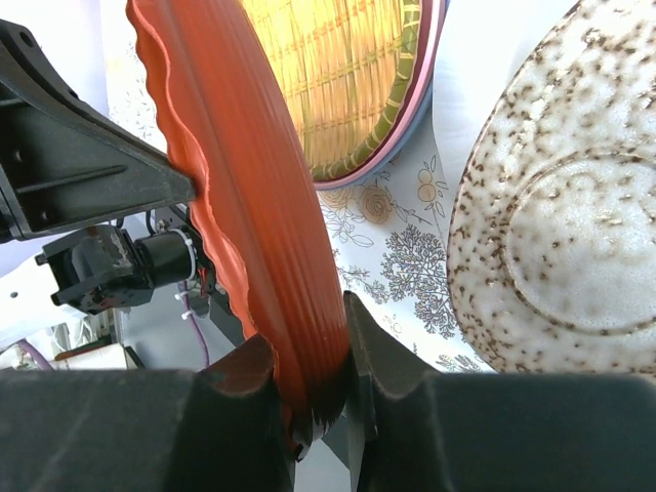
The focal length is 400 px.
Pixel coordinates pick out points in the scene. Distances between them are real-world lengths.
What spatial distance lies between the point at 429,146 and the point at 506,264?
0.331 feet

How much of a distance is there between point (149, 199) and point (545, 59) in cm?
19.2

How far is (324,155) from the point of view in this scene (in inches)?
10.28

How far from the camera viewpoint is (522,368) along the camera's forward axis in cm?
15.2

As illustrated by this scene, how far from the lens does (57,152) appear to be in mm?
195

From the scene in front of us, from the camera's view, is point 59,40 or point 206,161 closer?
point 206,161

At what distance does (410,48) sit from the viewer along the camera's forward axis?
18.8 centimetres

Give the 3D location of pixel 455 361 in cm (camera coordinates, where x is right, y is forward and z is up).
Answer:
(8.3, 26.2, -7.2)

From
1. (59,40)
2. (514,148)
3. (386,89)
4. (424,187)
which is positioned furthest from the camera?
(59,40)

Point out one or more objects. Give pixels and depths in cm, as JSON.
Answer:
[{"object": "plate", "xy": [246, 174], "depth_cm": 8.1}]

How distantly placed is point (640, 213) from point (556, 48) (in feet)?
0.223

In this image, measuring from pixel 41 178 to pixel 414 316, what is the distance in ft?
0.760

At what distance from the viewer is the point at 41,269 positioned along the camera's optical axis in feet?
1.269

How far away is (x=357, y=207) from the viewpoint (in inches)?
11.44

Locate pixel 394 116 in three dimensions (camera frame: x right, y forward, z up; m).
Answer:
(0.034, 0.205, 0.069)

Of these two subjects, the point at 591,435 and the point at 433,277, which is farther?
the point at 433,277

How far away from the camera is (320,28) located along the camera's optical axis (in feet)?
0.804

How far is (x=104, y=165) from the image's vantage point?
0.661ft
